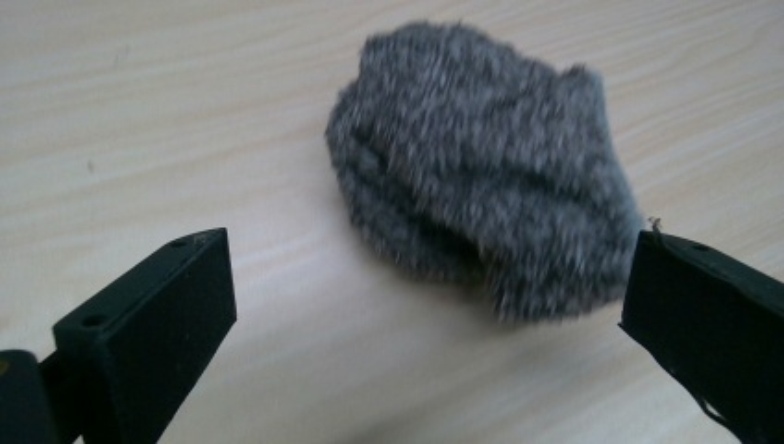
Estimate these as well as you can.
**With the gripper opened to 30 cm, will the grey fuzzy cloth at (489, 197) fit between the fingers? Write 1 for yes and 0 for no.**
1

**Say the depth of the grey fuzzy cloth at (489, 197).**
approx. 13.1 cm

